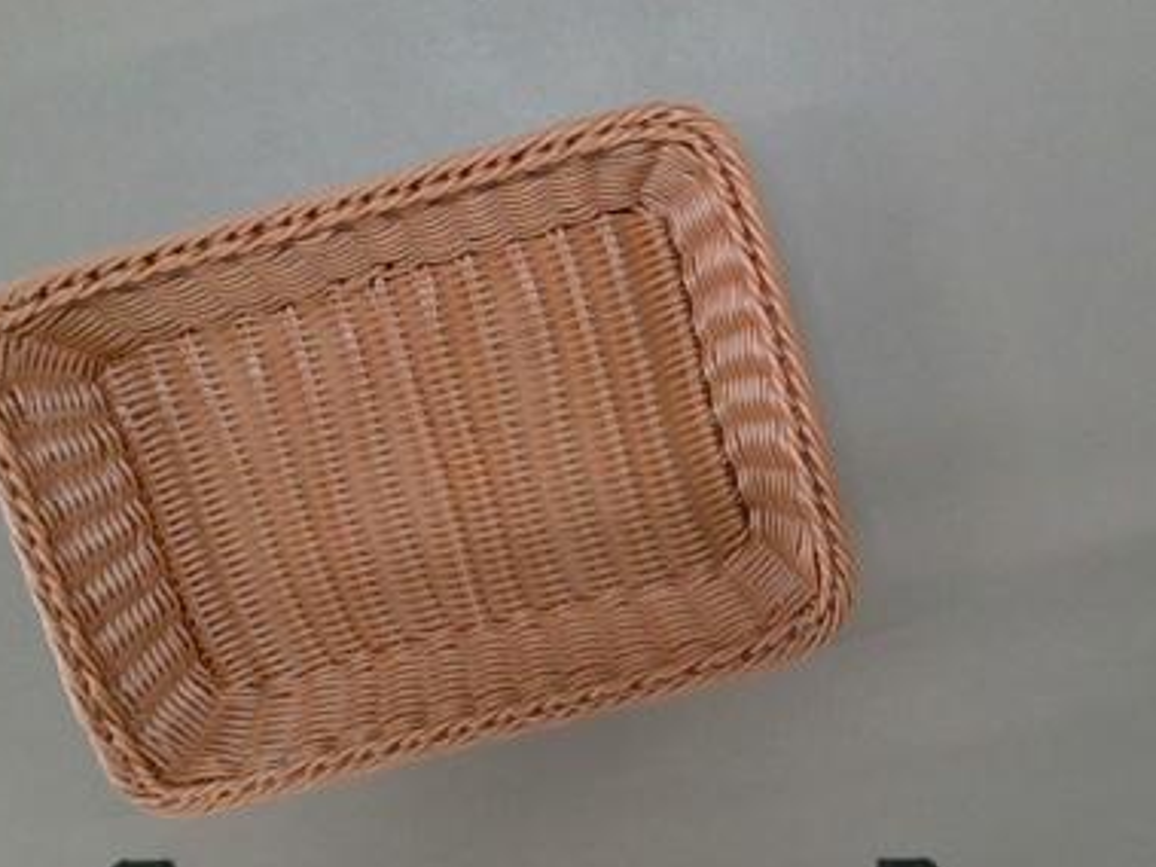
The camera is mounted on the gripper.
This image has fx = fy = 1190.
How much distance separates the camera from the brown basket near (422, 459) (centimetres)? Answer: 55.3 cm.
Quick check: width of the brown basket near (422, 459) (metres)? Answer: 0.239 m.
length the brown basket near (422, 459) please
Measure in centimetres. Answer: 33.9 cm.
